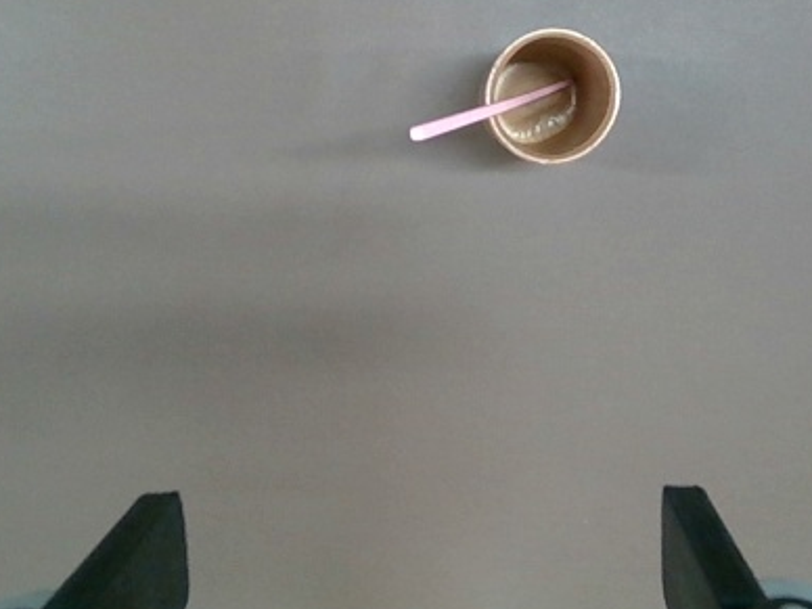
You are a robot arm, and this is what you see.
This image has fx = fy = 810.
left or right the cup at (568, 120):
Right.
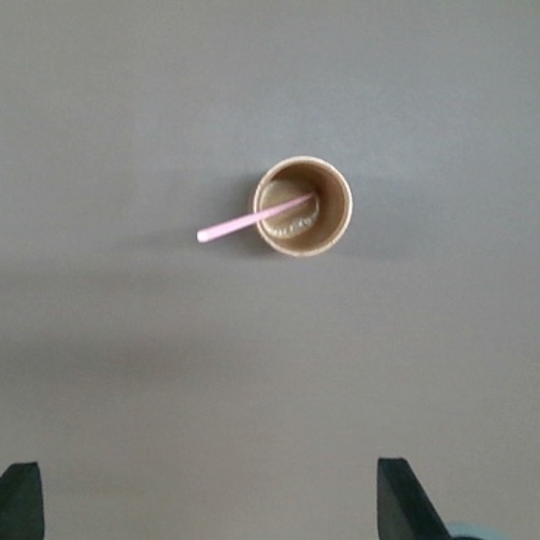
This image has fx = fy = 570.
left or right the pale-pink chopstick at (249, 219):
Right.
